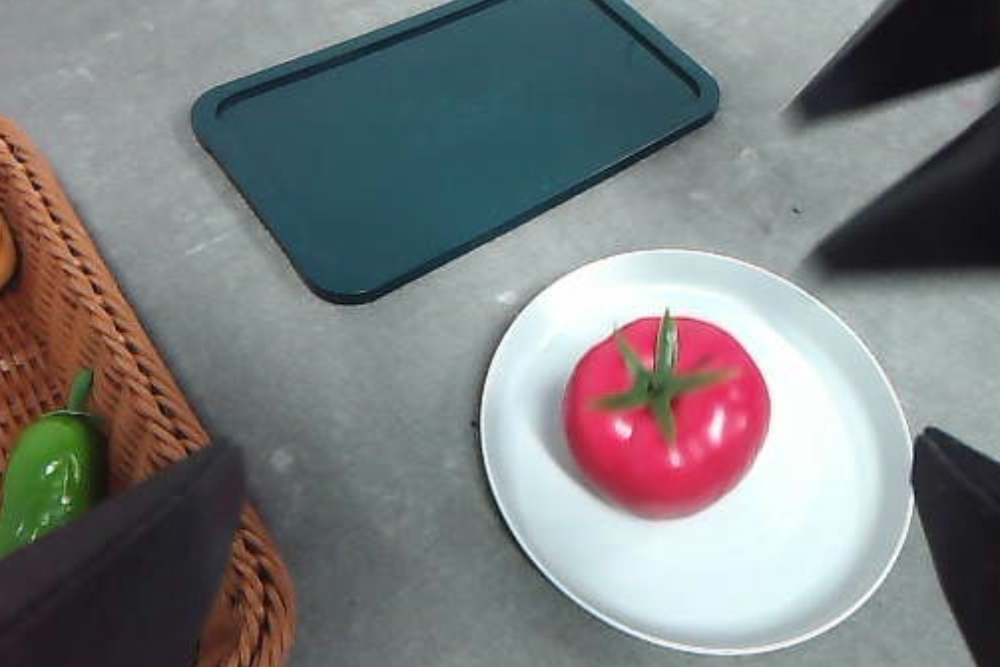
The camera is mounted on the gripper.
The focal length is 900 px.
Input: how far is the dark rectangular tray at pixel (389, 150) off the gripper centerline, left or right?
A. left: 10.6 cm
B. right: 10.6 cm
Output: A.
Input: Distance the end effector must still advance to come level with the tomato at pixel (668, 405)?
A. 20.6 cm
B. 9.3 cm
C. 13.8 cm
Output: A.
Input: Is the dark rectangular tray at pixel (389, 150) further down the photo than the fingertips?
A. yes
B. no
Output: B.
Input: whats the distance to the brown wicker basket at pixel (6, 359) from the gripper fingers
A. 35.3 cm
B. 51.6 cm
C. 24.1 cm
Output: A.
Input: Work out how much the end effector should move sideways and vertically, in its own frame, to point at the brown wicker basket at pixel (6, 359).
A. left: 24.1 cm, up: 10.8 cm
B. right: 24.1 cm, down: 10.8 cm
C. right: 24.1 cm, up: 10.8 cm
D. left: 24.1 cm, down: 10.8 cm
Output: D.
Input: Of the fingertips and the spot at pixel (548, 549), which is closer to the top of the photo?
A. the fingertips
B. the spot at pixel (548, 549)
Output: A.
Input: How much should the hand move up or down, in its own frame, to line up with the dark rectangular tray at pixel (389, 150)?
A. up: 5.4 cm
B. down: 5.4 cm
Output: B.
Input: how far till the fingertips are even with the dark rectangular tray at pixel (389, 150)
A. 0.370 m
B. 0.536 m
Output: A.
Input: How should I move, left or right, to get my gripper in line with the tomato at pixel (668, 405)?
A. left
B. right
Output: B.
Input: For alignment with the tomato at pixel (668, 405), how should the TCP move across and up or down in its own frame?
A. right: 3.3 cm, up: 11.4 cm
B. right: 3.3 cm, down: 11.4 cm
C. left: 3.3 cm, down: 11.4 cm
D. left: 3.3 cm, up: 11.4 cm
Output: B.
